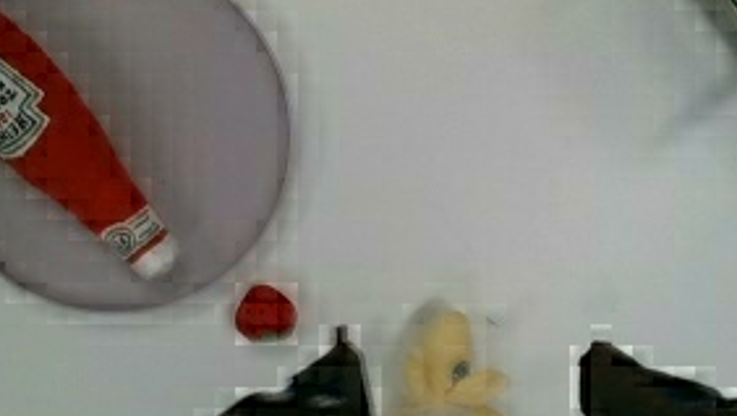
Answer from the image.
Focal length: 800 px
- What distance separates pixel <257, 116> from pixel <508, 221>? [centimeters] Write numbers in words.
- nineteen centimetres
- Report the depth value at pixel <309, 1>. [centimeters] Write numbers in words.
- fifty-seven centimetres
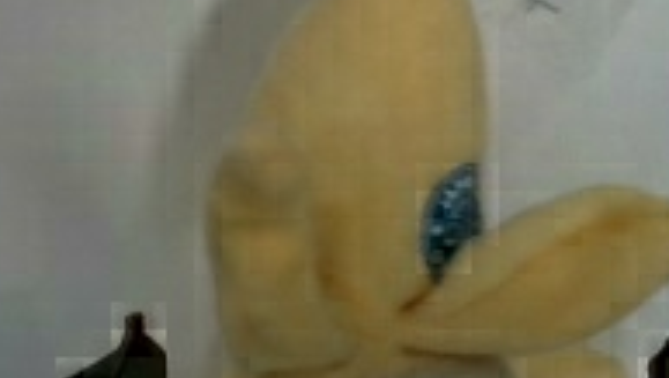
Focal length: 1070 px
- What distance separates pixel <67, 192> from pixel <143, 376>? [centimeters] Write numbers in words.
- six centimetres
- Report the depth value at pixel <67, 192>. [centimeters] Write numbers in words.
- nineteen centimetres
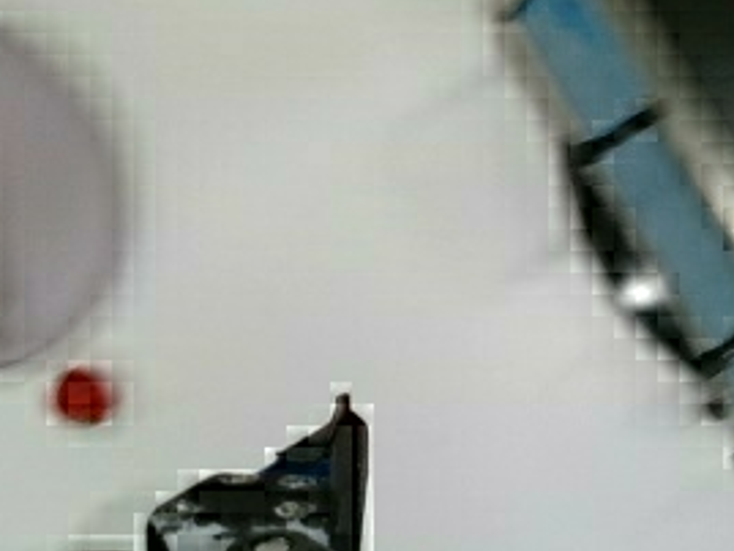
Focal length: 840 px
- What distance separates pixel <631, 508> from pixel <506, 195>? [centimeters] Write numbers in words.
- twenty-two centimetres
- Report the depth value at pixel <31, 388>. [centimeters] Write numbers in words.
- fifty-five centimetres
